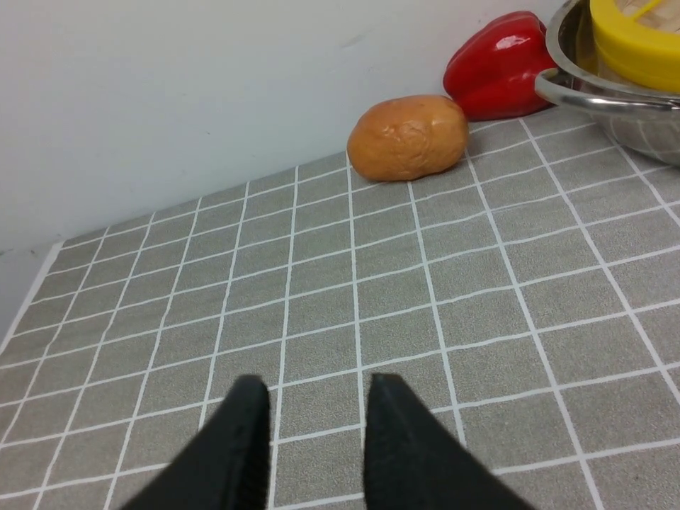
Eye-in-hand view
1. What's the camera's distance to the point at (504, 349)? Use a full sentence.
The point at (504, 349) has a depth from the camera of 33.5 centimetres.
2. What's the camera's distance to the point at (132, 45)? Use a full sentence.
The point at (132, 45) has a depth from the camera of 49.5 centimetres.
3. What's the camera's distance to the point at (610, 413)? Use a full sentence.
The point at (610, 413) has a depth from the camera of 29.1 centimetres.
